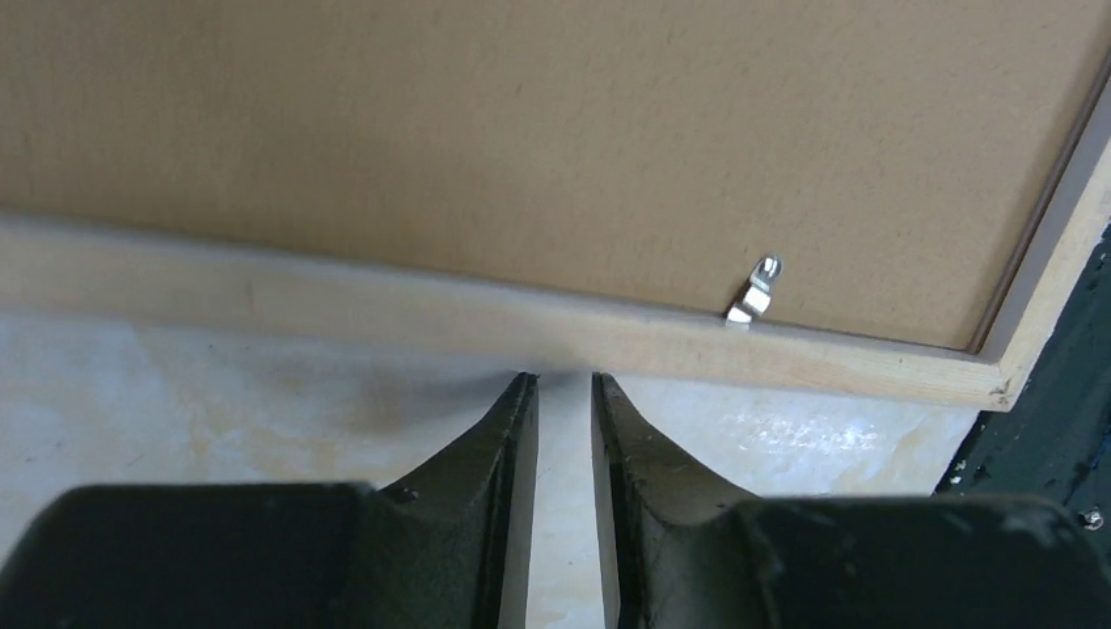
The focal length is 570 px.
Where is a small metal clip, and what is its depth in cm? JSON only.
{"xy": [753, 300], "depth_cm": 15.5}
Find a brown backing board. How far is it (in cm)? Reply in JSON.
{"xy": [588, 147], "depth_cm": 13.1}
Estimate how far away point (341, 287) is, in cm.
12.6
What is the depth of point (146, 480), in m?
0.13
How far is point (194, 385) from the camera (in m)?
0.13
